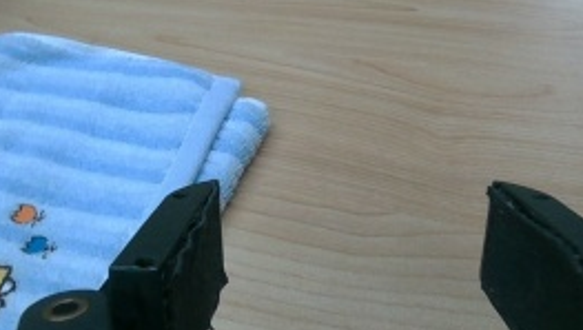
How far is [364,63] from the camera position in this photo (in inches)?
9.97

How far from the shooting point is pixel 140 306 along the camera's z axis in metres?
0.069

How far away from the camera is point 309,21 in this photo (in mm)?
283

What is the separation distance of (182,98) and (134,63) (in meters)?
0.039

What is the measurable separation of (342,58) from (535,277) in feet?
0.635

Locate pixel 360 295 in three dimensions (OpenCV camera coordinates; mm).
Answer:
(24, 45, 165)

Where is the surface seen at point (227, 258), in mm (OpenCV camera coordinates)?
(-24, 35, 179)

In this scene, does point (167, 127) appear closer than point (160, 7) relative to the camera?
Yes

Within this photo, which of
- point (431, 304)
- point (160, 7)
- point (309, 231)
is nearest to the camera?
point (431, 304)

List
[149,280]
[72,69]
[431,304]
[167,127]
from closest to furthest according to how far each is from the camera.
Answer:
[149,280], [431,304], [167,127], [72,69]

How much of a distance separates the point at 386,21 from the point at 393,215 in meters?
0.139

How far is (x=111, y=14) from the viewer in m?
0.301

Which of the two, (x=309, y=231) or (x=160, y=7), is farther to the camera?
(x=160, y=7)

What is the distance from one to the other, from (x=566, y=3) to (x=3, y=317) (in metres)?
0.318

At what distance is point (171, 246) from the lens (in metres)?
0.074

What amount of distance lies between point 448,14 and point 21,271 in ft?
0.816

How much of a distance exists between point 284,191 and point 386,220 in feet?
0.142

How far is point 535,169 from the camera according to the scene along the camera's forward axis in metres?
0.197

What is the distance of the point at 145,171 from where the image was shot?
0.193m

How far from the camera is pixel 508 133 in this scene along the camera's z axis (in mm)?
212

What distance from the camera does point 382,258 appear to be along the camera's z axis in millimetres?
174

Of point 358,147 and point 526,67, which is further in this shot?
point 526,67

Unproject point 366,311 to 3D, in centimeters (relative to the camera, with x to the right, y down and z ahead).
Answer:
(2.6, 5.0, 16.1)
